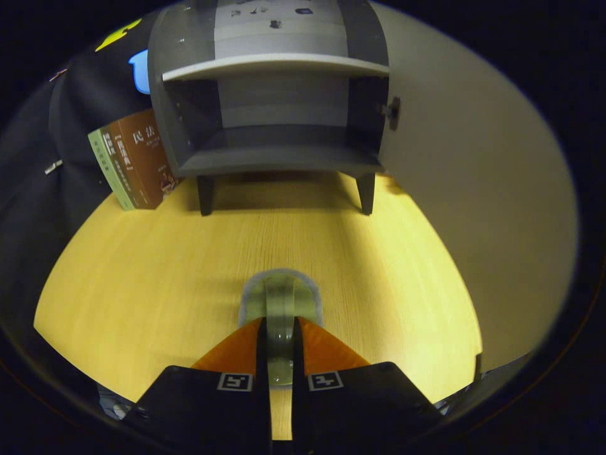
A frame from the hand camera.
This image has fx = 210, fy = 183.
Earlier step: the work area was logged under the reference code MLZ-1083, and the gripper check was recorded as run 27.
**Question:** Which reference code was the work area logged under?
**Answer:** MLZ-1083

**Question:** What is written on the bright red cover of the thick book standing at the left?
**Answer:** The cover is brown, with Chinese characters.

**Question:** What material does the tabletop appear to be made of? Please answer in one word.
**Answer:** Wood

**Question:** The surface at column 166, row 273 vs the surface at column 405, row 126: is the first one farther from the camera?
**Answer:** Yes

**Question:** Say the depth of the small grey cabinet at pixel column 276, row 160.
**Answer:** 32.7 cm

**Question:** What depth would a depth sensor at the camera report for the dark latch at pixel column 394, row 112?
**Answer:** 24.1 cm

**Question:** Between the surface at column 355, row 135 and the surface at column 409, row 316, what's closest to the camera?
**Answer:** The surface at column 409, row 316

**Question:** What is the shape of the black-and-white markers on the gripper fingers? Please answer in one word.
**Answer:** Square

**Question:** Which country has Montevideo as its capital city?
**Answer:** Montevideo is the capital city of Uruguay.

